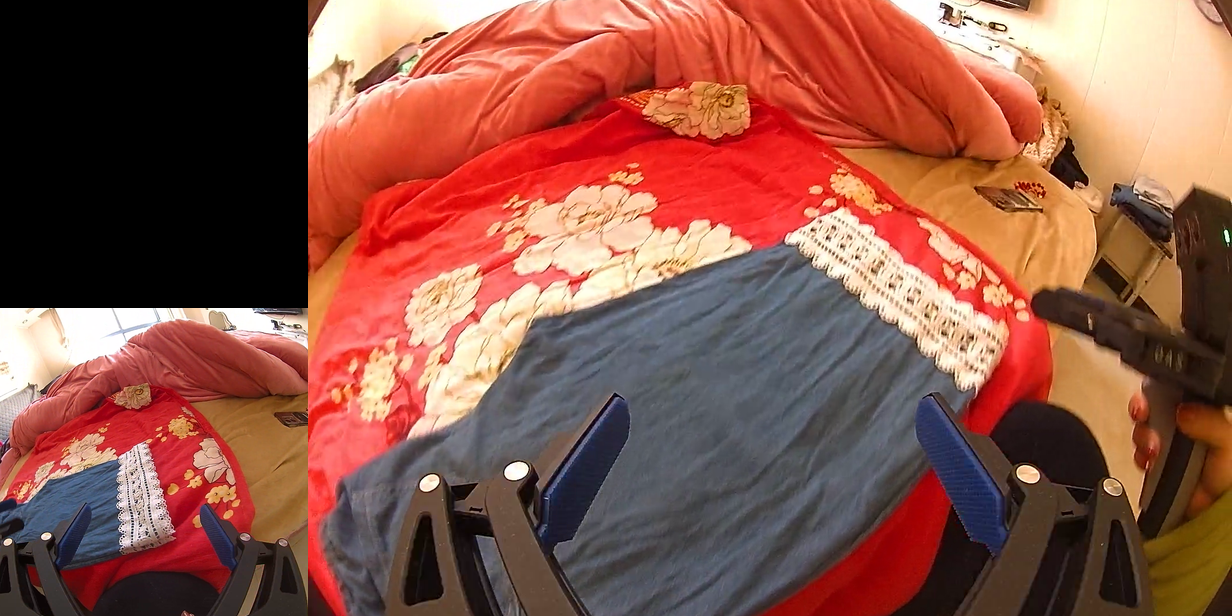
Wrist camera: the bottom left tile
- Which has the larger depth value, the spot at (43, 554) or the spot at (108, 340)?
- The spot at (108, 340) is the farther one.
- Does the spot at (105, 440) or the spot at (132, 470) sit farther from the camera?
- The spot at (105, 440) is more distant.
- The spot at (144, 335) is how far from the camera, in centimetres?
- The depth is 47.9 cm.
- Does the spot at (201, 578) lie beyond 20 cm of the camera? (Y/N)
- N.
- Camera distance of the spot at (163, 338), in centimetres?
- About 39.3 cm.
